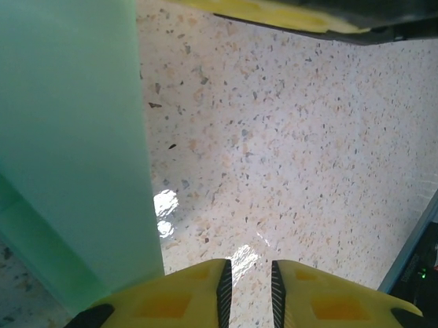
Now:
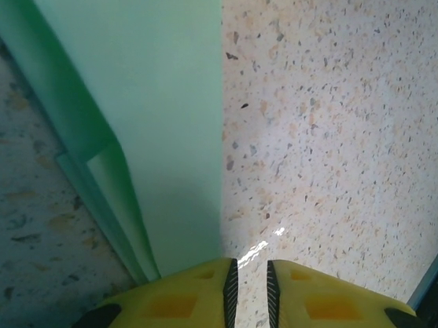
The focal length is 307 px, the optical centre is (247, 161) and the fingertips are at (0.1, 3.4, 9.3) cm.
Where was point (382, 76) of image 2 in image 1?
[318, 99]
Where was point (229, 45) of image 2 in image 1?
[151, 96]
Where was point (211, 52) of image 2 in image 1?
[132, 105]
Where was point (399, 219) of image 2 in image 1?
[352, 225]
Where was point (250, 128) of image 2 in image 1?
[180, 165]
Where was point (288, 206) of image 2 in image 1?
[227, 229]
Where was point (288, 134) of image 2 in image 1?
[222, 165]
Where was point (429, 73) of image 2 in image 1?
[371, 89]
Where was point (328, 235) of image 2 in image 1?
[274, 250]
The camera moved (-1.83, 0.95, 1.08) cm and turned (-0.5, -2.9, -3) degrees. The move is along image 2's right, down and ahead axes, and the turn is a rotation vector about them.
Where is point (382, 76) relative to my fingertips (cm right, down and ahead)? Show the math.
Match in image 1: (318, 99)
Lens distortion: small
Without the rotation = (318, 99) rotated by (0.5, 2.9, 3) degrees = (338, 100)
Shift in x = 338 - 382 = -44 px
Pixels from centre = 338 - 247 = 91 px
Depth = (focal length × move right - pixels from centre × move ahead) / shift = (307 × (-1.83) - 91 × 1.08) / (-44) = (-561.81 - 98.28) / (-44) = -660.09 / (-44) = 15.0 cm
Right of the camera = (x - centre x) × depth / focal length = (382 - 247) × 15.0 / 307 = 6.6 cm
Down from the camera = (y - centre y) × depth / focal length = (76 - 161) × 15.0 / 307 = -4.2 cm
From the fingertips = (right, down, depth) - fingertips = (6.6, -4.2, 15.0) - (0.1, 3.4, 9.3) = (6.5, -7.6, 5.7) cm
Would the fingertips close on that exact spot? no
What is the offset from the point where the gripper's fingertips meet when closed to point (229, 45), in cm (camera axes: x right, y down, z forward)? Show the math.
Match in image 1: (151, 96)
Lens distortion: small
Without the rotation = (151, 96) rotated by (0.5, 2.9, 3) degrees = (171, 90)
Shift in x = 171 - 229 = -58 px
Pixels from centre = 171 - 247 = -76 px
Depth = (focal length × move right - pixels from centre × move ahead) / shift = (307 × (-1.83) - (-76) × 1.08) / (-58) = (-561.81 - (-82.08)) / (-58) = -479.73 / (-58) = 8.3 cm
Right of the camera = (x - centre x) × depth / focal length = (229 - 247) × 8.3 / 307 = -0.5 cm
Down from the camera = (y - centre y) × depth / focal length = (45 - 161) × 8.3 / 307 = -3.1 cm
From the fingertips = (right, down, depth) - fingertips = (-0.5, -3.1, 8.3) - (0.1, 3.4, 9.3) = (-0.6, -6.5, -1.0) cm
Would the fingertips close on that exact spot? no
